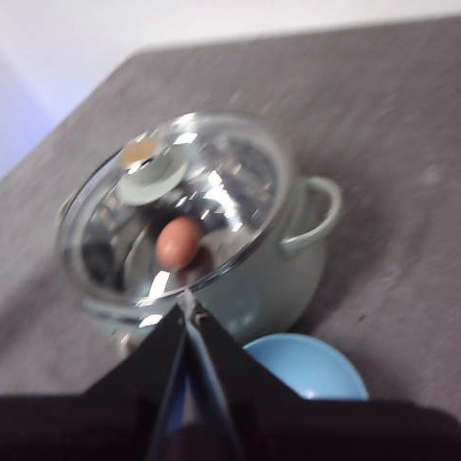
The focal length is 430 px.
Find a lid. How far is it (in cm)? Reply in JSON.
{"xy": [214, 170], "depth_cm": 47.2}
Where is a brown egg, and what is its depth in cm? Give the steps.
Location: (178, 240)
Edge pixels: (166, 267), (190, 218)
Apparent size = sqrt((190 - 166)^2 + (267 - 218)^2) = 55 px
Real size: about 5.7 cm
Distance = focal length * real size / apparent size = 430 * 5.7 / 55 = 44.6 cm
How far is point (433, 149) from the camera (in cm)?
48.9
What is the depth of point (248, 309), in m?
0.350
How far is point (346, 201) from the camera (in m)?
0.493
